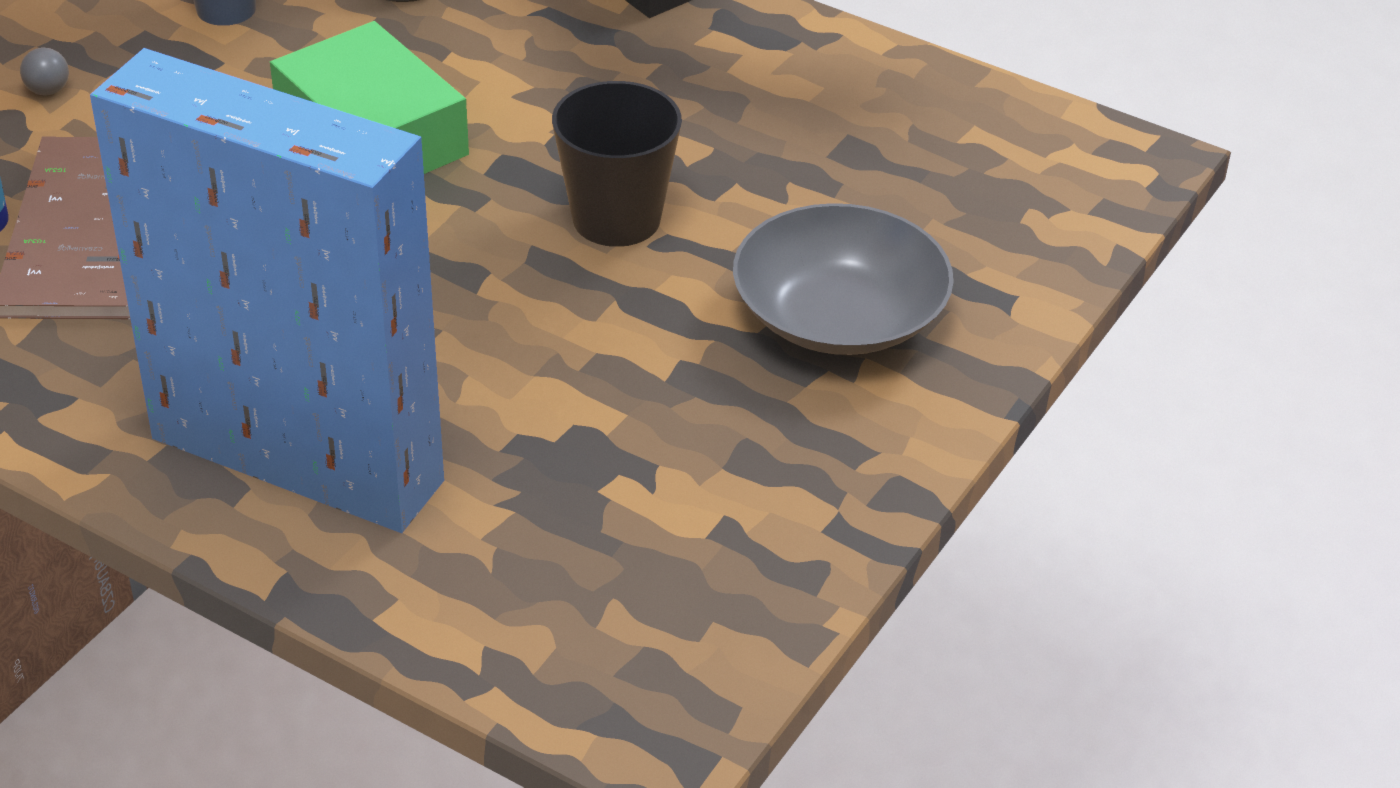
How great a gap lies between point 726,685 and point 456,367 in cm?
32.6

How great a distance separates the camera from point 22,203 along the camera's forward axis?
1.693m

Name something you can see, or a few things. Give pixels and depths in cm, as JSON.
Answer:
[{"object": "cup", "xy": [616, 183], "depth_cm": 164.3}, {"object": "bowl", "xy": [842, 277], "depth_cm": 166.9}]

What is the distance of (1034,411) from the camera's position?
1.590m

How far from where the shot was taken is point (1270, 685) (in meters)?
2.547

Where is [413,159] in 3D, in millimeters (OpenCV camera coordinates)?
(-160, -131, 1332)

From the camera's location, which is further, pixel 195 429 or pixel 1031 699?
pixel 1031 699

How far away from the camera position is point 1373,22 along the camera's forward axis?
11.428ft

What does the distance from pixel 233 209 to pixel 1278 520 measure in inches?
65.86

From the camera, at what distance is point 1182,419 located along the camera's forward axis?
2849 millimetres

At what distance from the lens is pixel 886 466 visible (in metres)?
1.537

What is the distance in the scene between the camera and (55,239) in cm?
166.5

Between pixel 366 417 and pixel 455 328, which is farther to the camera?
pixel 455 328

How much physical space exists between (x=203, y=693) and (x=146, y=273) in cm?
115.3

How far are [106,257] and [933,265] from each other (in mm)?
572

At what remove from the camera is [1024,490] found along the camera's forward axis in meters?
2.754

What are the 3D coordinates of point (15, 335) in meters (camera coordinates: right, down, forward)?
(-0.462, -0.039, 1.608)

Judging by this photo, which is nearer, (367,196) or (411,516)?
(367,196)
